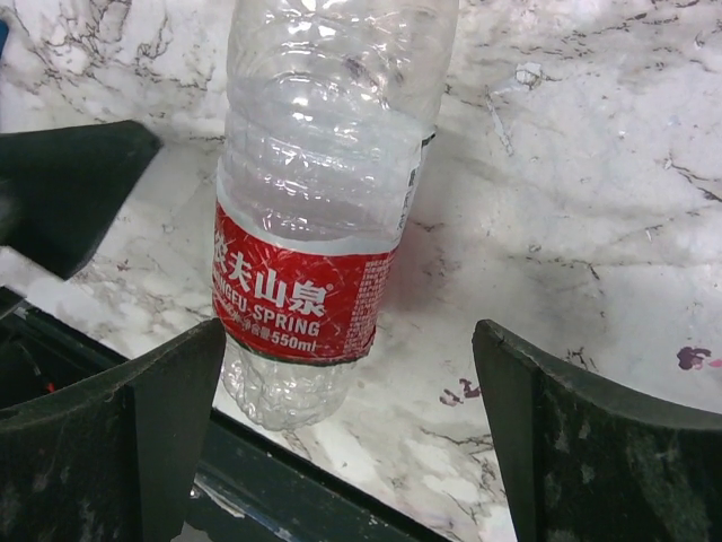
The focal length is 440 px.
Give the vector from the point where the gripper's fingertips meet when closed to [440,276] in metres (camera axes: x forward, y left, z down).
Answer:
(0.026, -0.036, -0.019)

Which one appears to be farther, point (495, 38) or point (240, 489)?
point (240, 489)

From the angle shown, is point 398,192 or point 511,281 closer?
point 398,192

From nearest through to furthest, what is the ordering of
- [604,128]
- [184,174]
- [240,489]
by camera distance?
[604,128] < [184,174] < [240,489]

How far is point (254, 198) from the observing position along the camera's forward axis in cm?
13.7

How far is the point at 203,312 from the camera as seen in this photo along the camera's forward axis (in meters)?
0.253

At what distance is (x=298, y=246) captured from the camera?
0.137 meters

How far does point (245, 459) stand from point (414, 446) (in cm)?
13.0

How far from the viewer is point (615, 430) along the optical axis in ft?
0.212

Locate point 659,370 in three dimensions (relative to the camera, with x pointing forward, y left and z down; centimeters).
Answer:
(14.9, -10.0, 3.3)

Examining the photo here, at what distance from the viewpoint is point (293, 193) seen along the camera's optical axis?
13.3cm

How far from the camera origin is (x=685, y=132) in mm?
124

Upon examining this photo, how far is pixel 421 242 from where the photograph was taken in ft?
0.571

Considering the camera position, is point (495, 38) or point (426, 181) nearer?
point (495, 38)

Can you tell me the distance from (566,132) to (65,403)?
0.149 metres

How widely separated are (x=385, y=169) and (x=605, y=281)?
3.28 inches

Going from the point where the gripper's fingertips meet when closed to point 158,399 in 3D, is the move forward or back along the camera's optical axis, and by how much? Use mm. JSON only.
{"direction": "back", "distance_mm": 46}

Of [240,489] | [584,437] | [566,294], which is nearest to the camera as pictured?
[584,437]

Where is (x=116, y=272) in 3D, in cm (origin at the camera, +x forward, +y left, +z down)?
(28.1, 15.9, -0.1)

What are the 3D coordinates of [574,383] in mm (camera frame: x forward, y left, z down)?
(89, -42, 22)

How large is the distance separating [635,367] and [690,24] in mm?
105

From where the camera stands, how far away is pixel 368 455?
0.754 feet

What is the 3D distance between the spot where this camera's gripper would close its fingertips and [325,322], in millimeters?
8

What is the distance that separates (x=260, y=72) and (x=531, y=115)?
86mm

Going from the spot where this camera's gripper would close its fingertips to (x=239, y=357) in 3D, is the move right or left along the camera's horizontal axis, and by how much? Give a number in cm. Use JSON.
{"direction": "left", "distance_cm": 4.2}

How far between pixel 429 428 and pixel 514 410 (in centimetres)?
10.3

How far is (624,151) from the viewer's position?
0.132 meters
